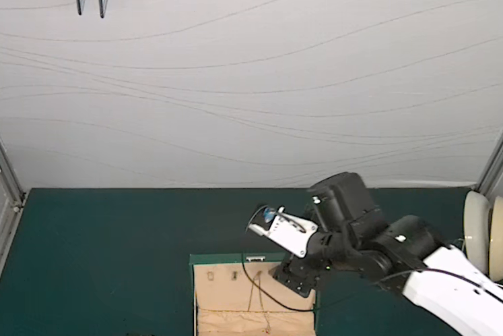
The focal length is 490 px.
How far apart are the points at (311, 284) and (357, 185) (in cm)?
17.8
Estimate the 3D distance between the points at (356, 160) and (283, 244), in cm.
59.7
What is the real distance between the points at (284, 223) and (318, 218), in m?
0.063
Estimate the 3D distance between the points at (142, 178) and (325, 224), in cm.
71.5
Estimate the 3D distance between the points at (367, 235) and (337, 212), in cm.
4.5
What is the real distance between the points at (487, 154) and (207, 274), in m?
0.782
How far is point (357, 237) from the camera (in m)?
0.586
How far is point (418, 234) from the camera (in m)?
0.551
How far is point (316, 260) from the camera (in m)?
0.665
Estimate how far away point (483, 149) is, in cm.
118.7
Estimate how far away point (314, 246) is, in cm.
67.2
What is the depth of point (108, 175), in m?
1.232
